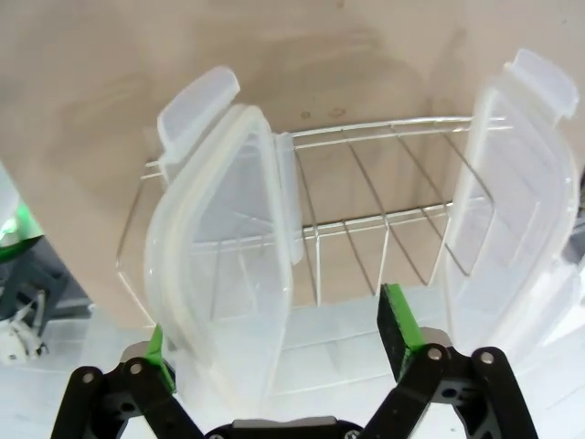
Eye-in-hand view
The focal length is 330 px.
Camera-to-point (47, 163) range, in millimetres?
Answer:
219 mm.
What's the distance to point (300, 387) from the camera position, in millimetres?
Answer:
1253 mm.
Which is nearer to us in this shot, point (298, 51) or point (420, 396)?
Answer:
Point (420, 396).
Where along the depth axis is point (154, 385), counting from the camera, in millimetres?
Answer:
85 mm.
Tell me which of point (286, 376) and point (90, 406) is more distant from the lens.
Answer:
Point (286, 376).
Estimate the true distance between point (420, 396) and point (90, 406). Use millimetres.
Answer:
95 mm.
